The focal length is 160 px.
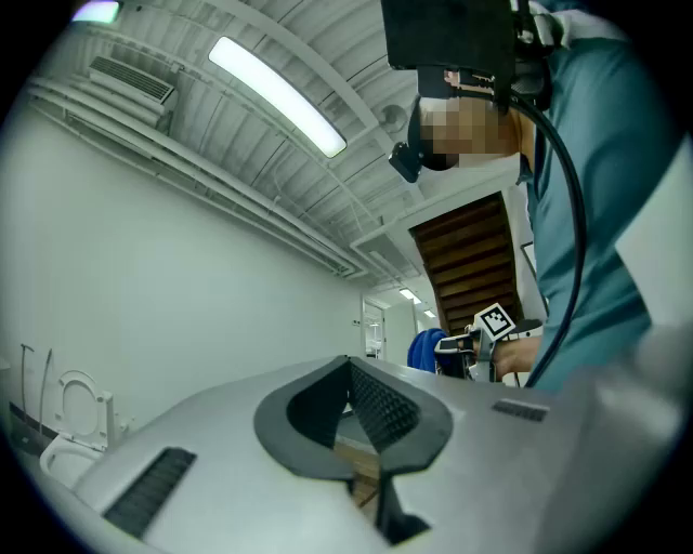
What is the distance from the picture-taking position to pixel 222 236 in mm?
1464

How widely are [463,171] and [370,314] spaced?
2970 mm

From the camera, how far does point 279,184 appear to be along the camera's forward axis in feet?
5.396

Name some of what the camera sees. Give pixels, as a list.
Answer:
- cloth (423,350)

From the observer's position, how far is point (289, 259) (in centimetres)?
210.2

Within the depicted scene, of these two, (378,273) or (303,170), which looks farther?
(378,273)

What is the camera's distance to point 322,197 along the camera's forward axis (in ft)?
6.036

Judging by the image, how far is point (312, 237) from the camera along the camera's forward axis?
6.515ft

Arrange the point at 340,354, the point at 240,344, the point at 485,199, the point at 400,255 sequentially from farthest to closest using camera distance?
1. the point at 400,255
2. the point at 340,354
3. the point at 485,199
4. the point at 240,344

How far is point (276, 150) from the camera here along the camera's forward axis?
4.257 ft

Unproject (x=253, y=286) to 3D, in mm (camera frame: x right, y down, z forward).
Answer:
(-1000, 98, 1623)

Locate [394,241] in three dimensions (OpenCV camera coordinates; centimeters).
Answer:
(66.0, -49.0, 218.9)

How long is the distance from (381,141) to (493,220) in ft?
5.642

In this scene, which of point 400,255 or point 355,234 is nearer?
point 355,234

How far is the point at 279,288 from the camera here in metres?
1.870

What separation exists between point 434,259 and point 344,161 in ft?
5.866

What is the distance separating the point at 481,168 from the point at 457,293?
6.056ft

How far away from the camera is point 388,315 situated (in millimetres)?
3615
